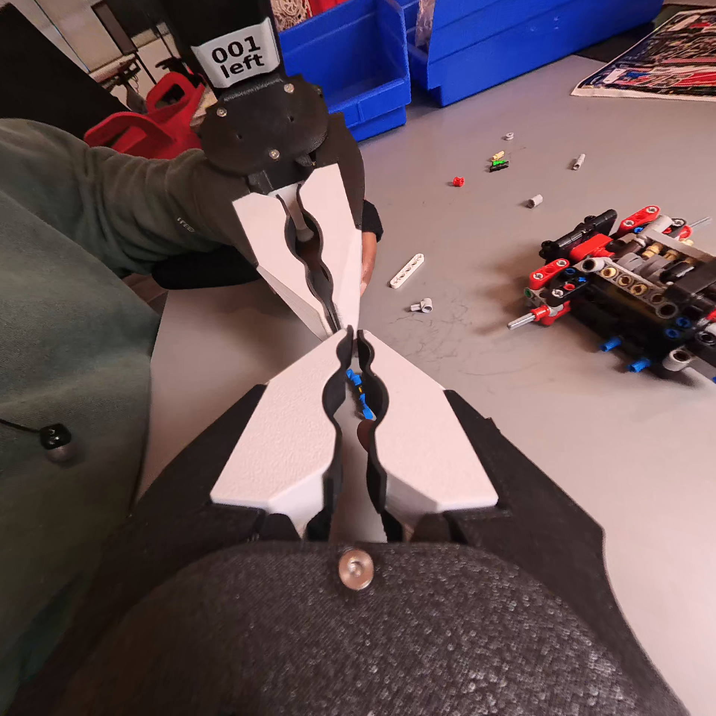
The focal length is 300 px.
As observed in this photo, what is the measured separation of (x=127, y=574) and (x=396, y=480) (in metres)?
0.052

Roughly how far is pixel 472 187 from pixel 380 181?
10.9cm

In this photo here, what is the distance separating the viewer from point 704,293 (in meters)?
0.122

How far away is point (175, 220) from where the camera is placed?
28.9cm

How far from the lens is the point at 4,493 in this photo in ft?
0.463

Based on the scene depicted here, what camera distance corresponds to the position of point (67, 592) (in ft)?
0.506

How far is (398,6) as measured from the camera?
0.335 meters

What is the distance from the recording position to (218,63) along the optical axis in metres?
0.150

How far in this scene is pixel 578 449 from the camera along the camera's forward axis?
0.477 feet

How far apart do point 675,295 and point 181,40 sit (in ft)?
0.786

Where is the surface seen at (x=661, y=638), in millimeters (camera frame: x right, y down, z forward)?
(108, 99, 106)

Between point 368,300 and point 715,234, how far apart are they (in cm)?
22.4

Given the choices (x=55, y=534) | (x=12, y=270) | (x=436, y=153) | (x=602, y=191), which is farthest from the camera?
(x=436, y=153)

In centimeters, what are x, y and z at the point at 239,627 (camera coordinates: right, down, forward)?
(-1.7, 3.9, 4.3)

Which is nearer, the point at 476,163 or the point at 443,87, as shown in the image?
the point at 476,163

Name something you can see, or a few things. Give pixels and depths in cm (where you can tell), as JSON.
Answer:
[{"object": "desk", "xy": [597, 448], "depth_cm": 14.3}, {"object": "grey connector", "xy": [422, 305], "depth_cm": 21.4}, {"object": "white beam", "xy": [407, 270], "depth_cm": 24.7}, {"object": "half-built lego model", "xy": [628, 286], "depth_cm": 15.1}, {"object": "blue pin", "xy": [357, 379]}]

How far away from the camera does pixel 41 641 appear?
146 mm

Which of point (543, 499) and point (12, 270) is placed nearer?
point (543, 499)
